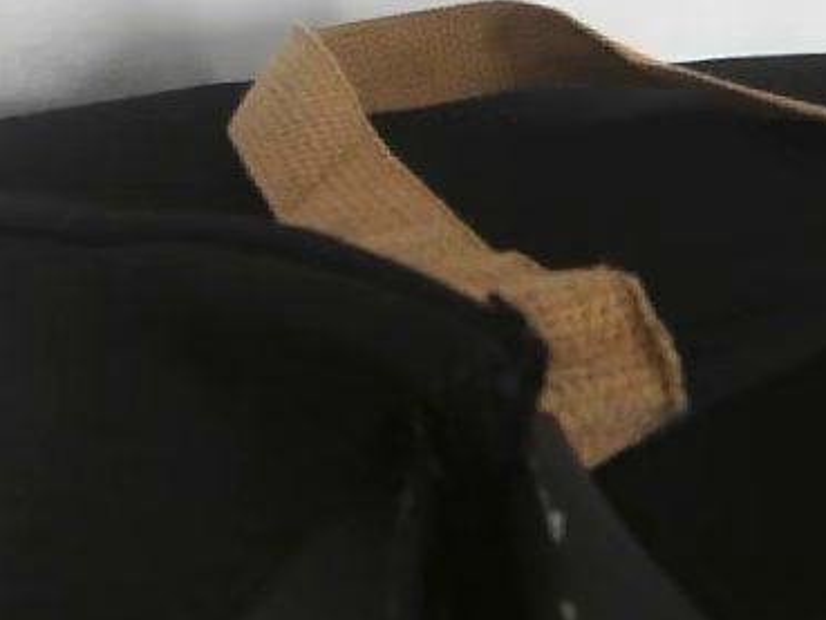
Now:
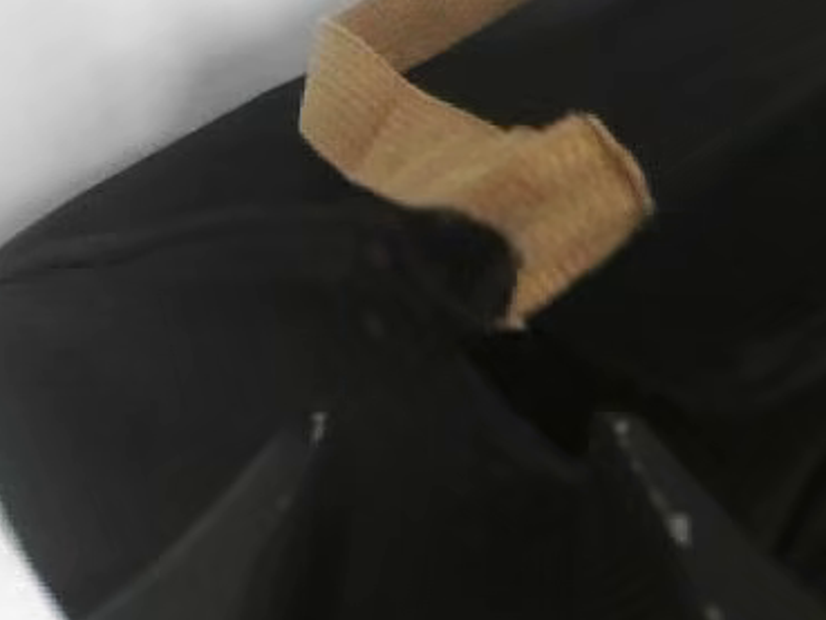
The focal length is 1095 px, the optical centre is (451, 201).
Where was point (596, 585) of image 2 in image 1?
on the gripper
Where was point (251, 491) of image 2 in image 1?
on the gripper
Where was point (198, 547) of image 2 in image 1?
on the gripper
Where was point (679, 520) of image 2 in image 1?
on the gripper
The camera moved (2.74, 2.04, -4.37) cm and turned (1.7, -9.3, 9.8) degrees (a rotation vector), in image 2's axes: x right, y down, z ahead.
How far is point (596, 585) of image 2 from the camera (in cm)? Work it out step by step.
In image 1: it moves with the camera, so can't triangulate
Depth ≈ 11.3 cm
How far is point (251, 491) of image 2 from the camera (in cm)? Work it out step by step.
In image 1: it moves with the camera, so can't triangulate
Depth ≈ 9.7 cm
